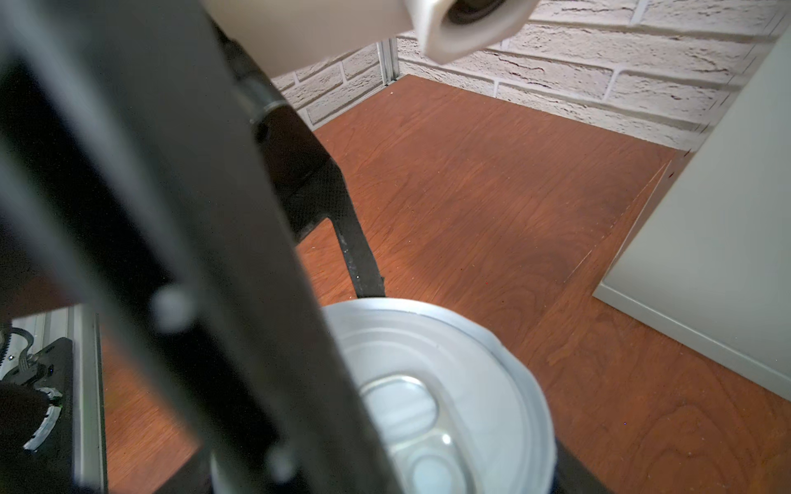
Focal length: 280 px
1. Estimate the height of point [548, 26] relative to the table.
0.103 meters.
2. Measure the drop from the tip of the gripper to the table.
0.169 meters.
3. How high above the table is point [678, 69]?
0.072 meters.
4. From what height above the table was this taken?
0.272 meters.
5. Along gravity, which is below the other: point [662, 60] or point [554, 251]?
Point [554, 251].
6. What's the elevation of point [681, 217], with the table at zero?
0.109 meters.
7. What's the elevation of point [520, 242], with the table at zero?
0.000 meters.
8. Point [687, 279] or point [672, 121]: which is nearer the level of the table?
Point [672, 121].
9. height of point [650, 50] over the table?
0.087 meters.
